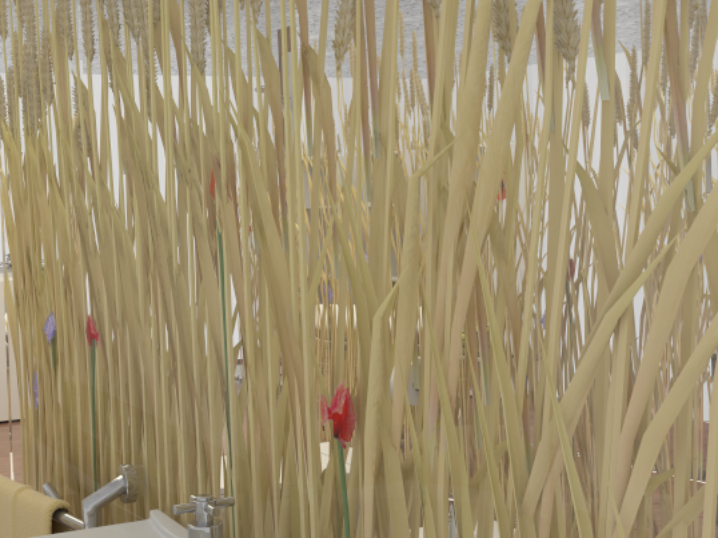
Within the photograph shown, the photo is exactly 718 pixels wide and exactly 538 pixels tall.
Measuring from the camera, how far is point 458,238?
0.79 metres

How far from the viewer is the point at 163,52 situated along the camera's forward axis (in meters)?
1.29

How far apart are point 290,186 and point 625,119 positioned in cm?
43

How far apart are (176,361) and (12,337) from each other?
2.90ft

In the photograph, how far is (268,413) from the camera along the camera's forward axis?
1.08 metres

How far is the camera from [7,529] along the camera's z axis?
64.2 inches

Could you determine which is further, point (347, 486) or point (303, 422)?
point (303, 422)

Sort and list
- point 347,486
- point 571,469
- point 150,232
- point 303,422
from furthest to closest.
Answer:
point 150,232 → point 303,422 → point 347,486 → point 571,469

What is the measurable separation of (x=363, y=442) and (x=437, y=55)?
309 millimetres

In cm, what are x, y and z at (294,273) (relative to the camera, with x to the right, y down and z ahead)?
(-6, 0, 102)

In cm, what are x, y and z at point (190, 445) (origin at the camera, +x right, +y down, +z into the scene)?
(-18, 19, 128)

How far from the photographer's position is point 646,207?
63cm

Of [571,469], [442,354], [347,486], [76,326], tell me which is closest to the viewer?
[571,469]

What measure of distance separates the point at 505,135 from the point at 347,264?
23 cm

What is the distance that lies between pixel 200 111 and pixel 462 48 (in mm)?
484

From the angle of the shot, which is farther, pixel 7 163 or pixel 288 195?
pixel 7 163

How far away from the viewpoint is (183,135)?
1.25 meters

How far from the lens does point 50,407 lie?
1853 millimetres

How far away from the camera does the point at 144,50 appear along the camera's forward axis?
135 centimetres

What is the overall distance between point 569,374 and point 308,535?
1.32 ft

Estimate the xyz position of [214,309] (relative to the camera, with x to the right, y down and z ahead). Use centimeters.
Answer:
(-15, 4, 119)

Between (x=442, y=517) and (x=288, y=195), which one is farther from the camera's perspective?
(x=288, y=195)

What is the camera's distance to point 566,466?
2.30 feet
